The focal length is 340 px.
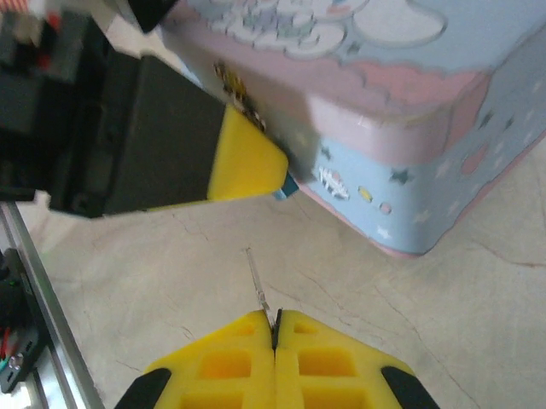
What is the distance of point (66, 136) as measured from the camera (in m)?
0.11

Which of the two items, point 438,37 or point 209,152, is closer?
point 438,37

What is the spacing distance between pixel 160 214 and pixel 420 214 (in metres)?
0.24

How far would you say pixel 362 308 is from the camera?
0.581 ft

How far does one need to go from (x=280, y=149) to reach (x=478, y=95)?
8.4 cm

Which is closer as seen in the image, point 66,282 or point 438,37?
point 438,37

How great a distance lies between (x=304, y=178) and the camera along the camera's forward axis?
0.16 meters

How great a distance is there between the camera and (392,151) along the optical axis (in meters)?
0.09

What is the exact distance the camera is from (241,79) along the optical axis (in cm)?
13.1

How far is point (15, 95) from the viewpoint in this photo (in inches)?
3.76

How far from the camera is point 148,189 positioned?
118 millimetres

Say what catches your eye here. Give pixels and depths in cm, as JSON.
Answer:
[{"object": "pastel cartoon tin", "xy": [409, 128], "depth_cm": 8.2}, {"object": "padlock", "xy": [289, 187], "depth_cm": 15.5}, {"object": "key", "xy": [257, 276], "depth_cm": 22.0}]

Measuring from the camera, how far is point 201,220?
27.0cm

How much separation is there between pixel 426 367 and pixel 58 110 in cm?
18.0

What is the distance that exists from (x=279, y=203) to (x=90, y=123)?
0.448 feet

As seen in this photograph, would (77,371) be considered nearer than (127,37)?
Yes

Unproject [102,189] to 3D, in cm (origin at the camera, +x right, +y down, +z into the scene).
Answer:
(-6.1, -0.6, 12.2)

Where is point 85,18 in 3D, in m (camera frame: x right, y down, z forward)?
(-0.059, -0.060, 0.106)
